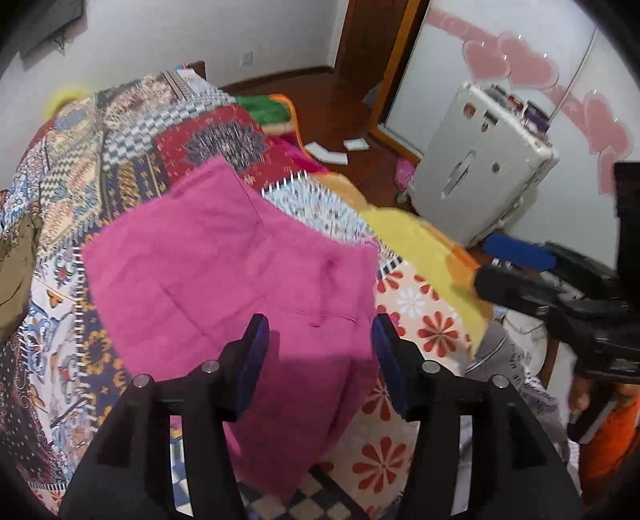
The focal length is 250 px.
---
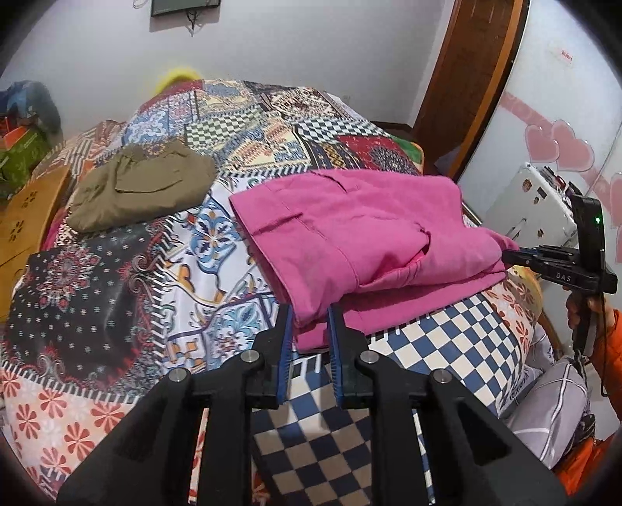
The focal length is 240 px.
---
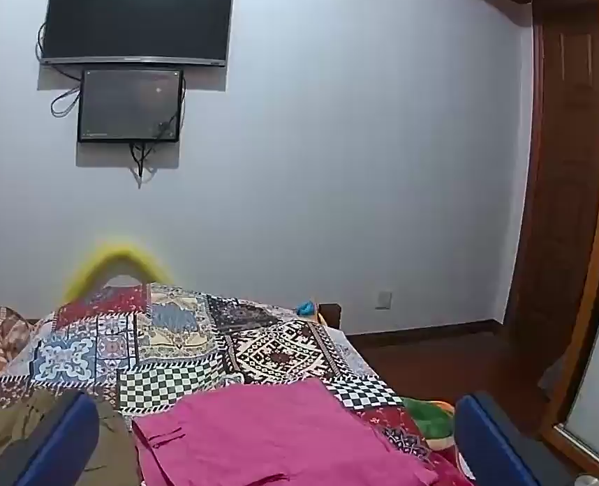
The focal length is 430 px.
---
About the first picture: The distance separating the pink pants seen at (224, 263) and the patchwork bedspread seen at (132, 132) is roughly 13.6 inches.
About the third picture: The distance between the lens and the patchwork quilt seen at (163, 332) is 32.5 inches.
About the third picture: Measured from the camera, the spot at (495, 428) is 3.7 inches away.
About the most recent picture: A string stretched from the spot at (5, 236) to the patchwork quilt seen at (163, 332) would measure 43.0 inches.
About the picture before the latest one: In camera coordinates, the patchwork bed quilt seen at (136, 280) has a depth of 7.8 inches.
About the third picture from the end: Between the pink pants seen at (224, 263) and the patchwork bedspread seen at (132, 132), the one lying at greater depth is the patchwork bedspread.
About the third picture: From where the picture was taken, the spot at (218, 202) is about 67.5 inches away.
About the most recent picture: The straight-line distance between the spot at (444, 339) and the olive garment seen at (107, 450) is 83.4 inches.
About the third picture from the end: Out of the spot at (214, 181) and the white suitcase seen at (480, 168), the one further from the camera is the white suitcase seen at (480, 168).
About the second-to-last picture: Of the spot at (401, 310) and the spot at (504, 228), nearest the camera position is the spot at (401, 310).
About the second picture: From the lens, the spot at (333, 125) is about 18.7 inches away.
